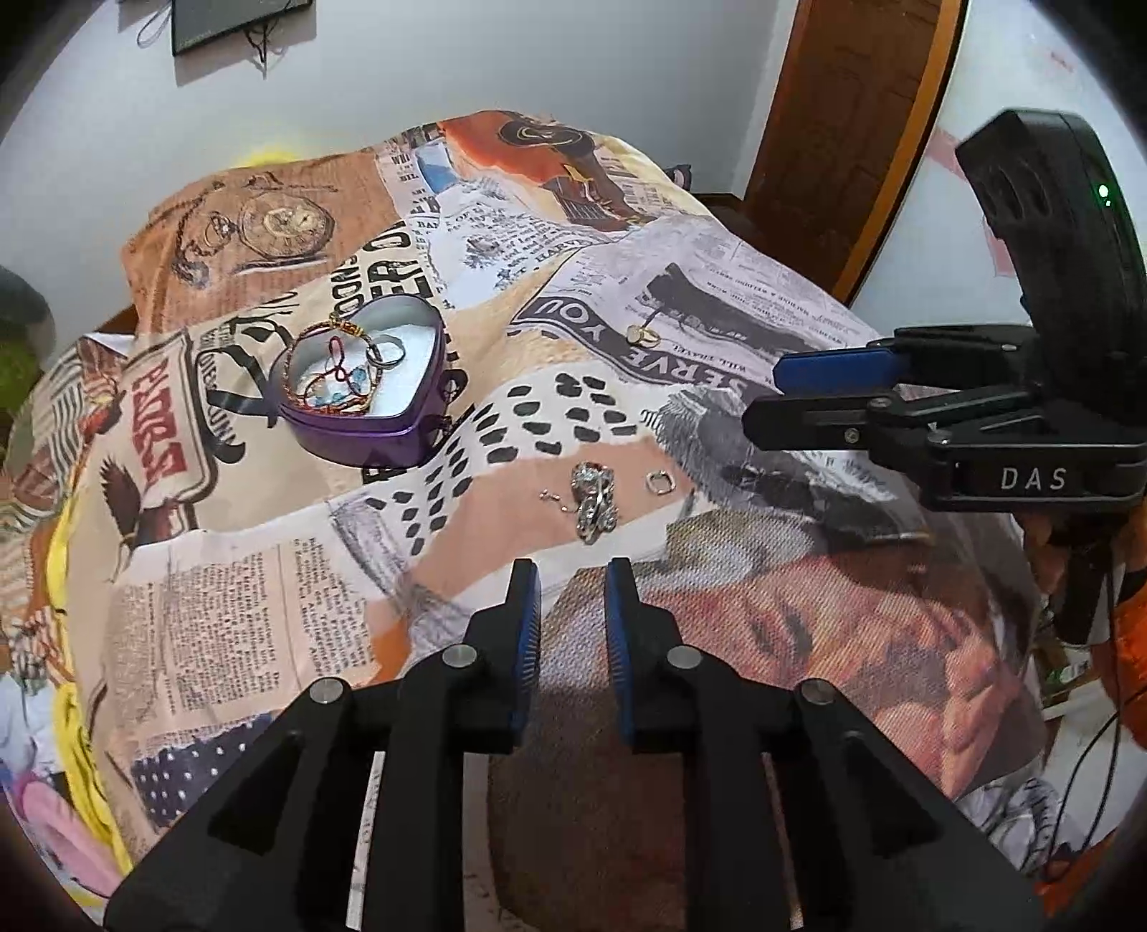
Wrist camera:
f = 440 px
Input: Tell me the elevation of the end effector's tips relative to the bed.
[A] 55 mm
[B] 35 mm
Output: B
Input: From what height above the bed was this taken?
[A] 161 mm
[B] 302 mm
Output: A
